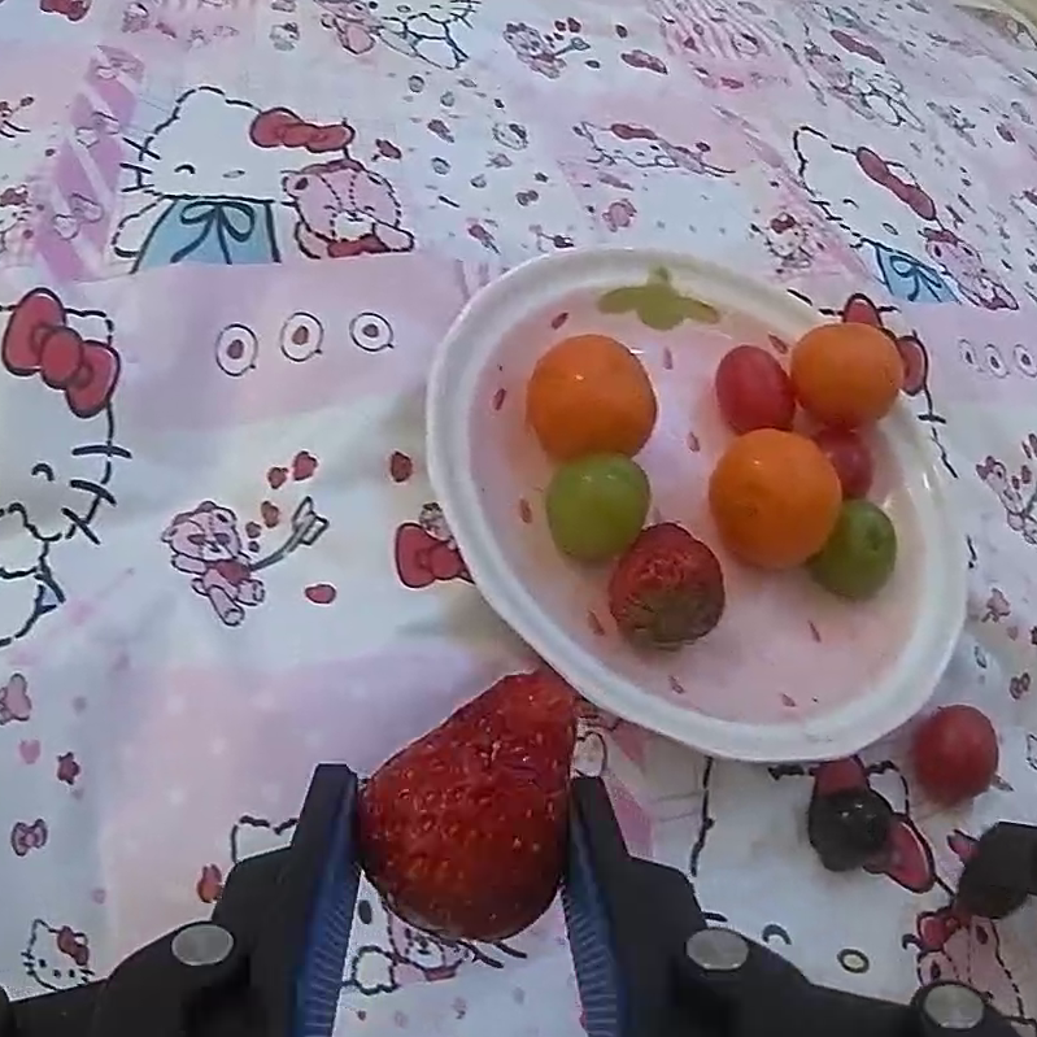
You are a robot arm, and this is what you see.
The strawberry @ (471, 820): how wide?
Roughly 29mm.
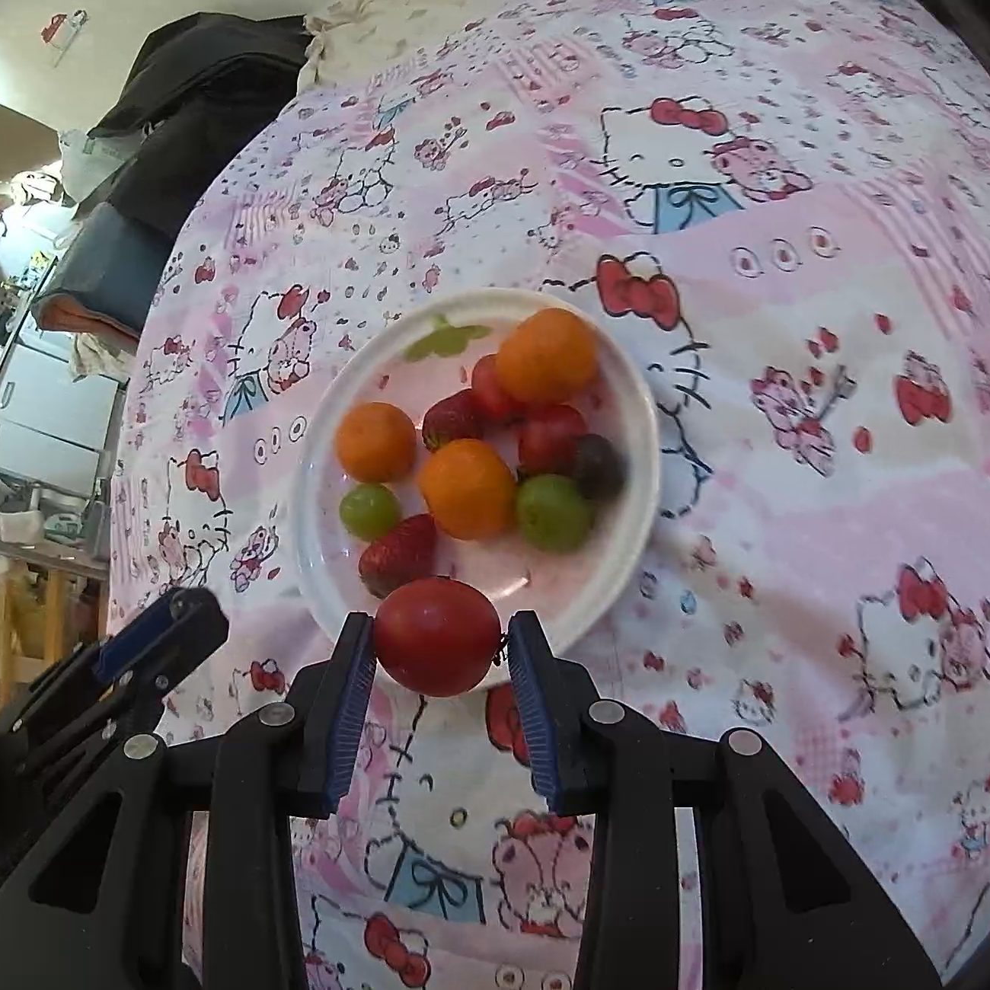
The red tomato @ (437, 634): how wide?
Roughly 32mm.
